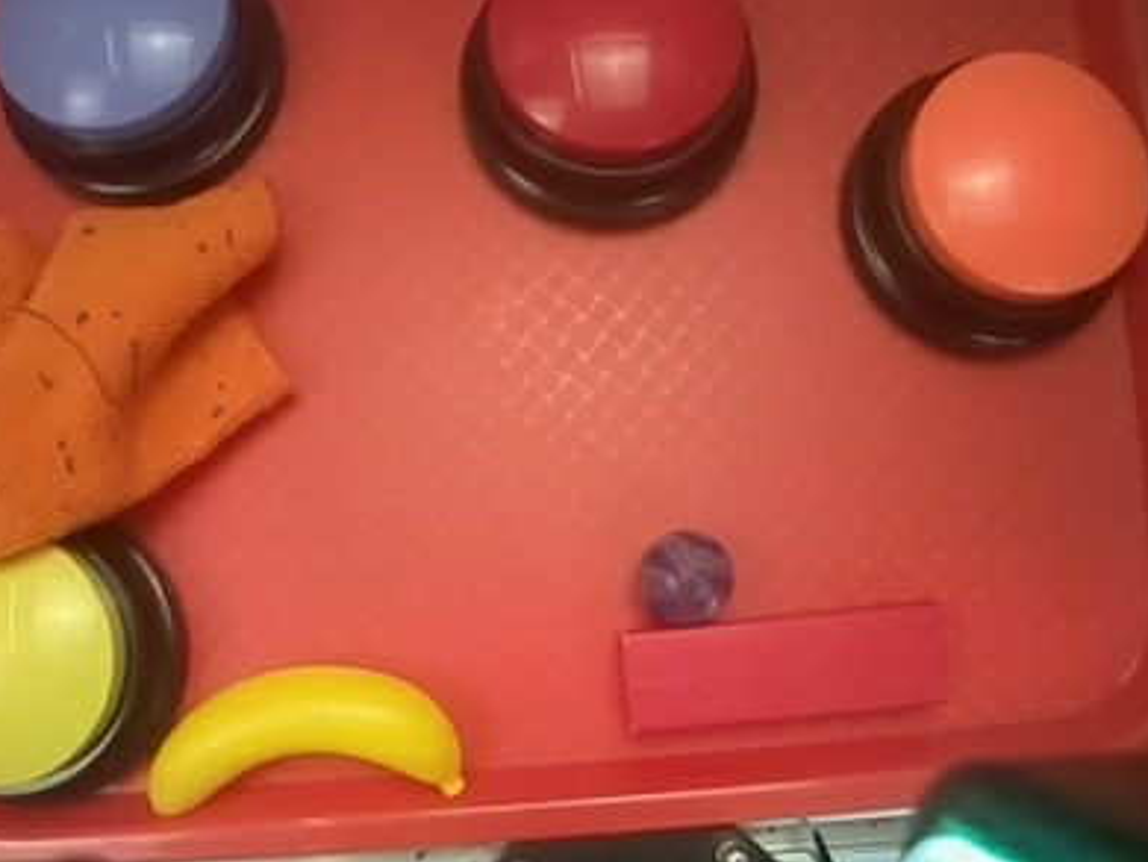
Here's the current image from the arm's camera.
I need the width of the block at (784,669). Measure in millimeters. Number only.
29
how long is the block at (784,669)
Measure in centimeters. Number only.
9.4
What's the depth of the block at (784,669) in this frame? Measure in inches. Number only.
10.9
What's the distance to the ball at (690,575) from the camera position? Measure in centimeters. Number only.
26.8
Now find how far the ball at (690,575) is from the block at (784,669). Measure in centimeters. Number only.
4.0
